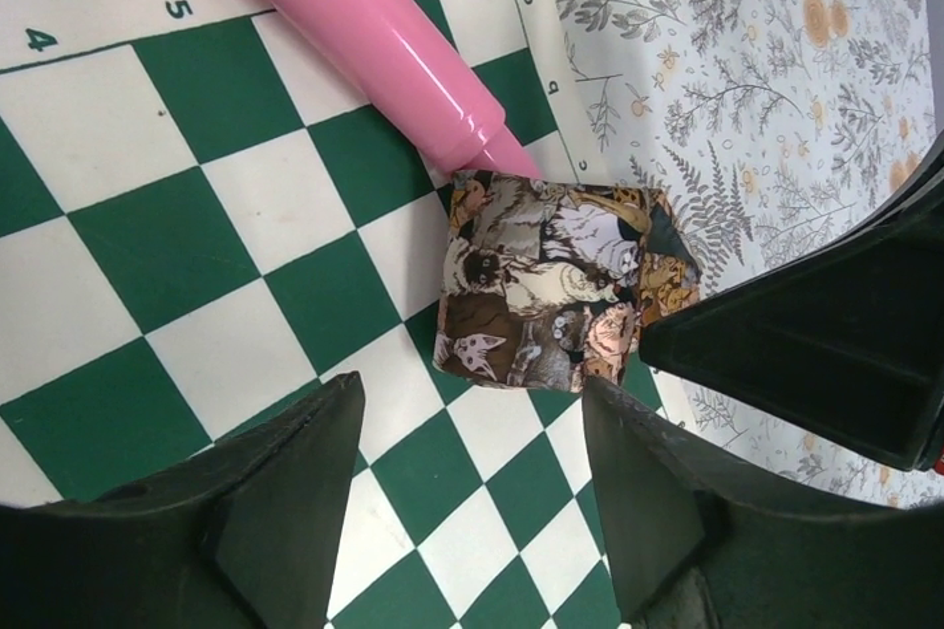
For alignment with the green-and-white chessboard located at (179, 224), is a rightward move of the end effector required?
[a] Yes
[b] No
[b]
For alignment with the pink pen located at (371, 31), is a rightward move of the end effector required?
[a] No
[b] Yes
[a]
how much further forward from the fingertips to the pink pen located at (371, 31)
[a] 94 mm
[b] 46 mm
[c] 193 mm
[a]
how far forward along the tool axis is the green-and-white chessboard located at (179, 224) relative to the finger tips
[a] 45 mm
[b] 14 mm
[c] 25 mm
[a]
